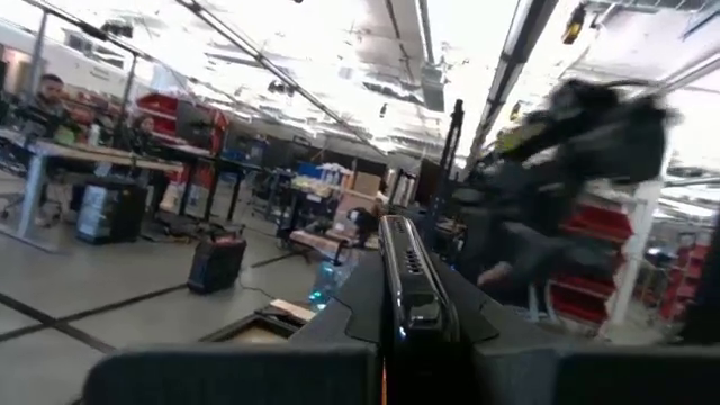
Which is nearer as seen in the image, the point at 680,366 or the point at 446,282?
the point at 680,366

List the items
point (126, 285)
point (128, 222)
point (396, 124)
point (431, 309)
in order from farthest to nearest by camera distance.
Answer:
point (396, 124) > point (128, 222) > point (126, 285) > point (431, 309)

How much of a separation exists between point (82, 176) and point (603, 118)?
394.1 centimetres

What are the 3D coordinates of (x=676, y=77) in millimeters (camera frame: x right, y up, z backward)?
(2903, 1185, -3326)

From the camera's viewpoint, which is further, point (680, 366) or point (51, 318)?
point (51, 318)

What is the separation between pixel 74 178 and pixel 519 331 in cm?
397.8

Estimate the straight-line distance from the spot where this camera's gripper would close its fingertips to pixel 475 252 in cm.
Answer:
32.5

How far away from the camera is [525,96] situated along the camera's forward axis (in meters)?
4.57

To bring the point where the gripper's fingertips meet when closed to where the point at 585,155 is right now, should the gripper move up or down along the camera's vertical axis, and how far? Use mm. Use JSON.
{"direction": "up", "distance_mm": 67}

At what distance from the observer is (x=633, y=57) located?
11.382 feet

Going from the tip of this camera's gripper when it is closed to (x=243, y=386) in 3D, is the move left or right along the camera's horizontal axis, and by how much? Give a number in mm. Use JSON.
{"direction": "left", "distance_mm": 22}

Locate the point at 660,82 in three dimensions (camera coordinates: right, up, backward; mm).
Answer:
(2900, 1191, -3495)

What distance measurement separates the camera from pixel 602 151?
335 millimetres

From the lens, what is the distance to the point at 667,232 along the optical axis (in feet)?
13.22

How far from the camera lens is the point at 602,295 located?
11.296ft

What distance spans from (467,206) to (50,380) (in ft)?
6.29

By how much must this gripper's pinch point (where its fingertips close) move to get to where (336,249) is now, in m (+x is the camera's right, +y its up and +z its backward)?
(-0.167, -0.250, -2.134)

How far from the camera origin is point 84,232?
3.15m

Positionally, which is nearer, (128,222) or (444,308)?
(444,308)

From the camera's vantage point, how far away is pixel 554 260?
1.178 ft

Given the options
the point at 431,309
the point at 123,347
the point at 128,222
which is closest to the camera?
the point at 431,309

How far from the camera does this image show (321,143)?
200.94 inches

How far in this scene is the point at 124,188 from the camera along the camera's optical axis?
10.822 ft

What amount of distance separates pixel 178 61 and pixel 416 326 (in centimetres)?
562.2

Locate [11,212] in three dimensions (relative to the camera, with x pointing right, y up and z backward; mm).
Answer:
(-2993, -58, -3075)

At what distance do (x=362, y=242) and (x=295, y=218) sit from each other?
2533 millimetres

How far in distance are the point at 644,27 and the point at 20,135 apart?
5.19 meters
